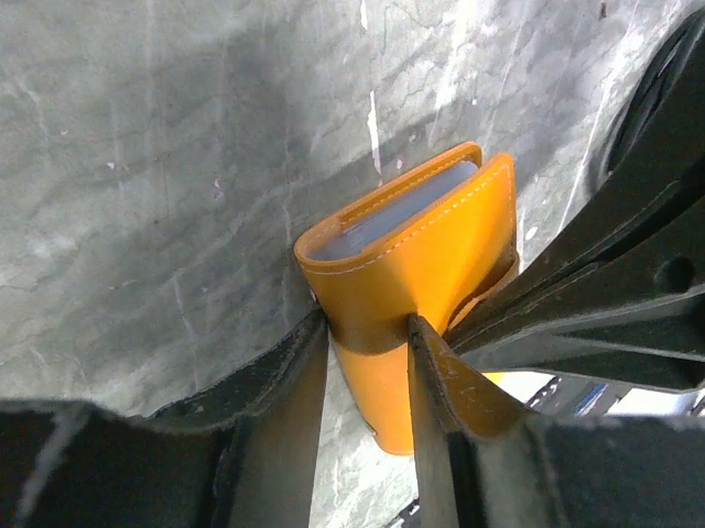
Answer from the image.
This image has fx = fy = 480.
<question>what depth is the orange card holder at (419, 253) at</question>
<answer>It's about 0.13 meters away.</answer>
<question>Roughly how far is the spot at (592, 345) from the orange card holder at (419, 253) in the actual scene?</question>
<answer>Roughly 0.06 meters in a straight line.</answer>
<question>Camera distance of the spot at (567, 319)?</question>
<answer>It's about 0.12 meters away.</answer>
